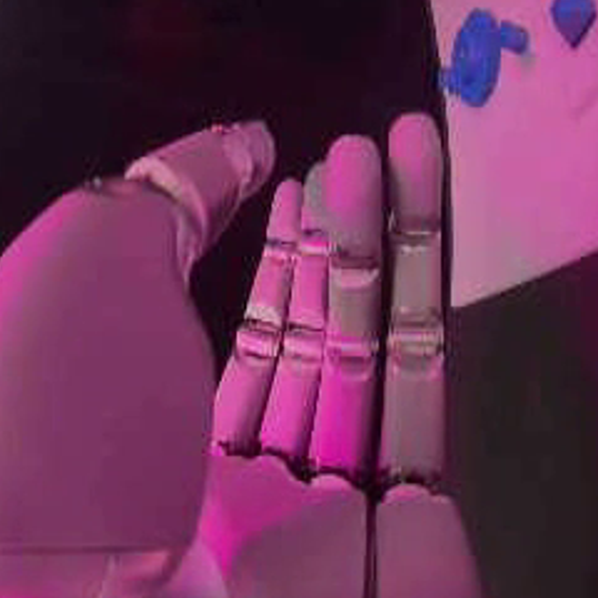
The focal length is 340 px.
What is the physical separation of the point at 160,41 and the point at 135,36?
97 millimetres

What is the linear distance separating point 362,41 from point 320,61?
0.396 ft

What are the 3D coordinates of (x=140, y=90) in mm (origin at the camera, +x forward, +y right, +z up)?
(754, -402, 451)

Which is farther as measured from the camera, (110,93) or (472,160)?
(110,93)

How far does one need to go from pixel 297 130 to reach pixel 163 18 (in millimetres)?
511

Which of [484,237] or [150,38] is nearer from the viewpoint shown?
[484,237]

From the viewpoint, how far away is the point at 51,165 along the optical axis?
743mm

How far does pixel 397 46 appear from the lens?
0.740 metres

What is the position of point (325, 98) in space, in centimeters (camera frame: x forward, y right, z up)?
(73.2, 7.7, 36.2)

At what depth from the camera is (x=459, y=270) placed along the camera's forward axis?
0.279 meters

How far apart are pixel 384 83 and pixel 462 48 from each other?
57.4cm

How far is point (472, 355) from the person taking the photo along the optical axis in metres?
0.250

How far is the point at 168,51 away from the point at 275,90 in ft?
1.081

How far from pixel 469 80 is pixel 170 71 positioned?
785 millimetres

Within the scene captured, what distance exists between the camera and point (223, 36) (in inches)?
29.96

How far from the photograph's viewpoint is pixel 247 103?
73.5 cm

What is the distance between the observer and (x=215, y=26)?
0.765 m

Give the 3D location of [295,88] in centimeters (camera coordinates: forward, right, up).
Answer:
(73.6, 0.9, 39.0)

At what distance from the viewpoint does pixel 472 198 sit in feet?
0.853

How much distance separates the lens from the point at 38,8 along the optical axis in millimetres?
833
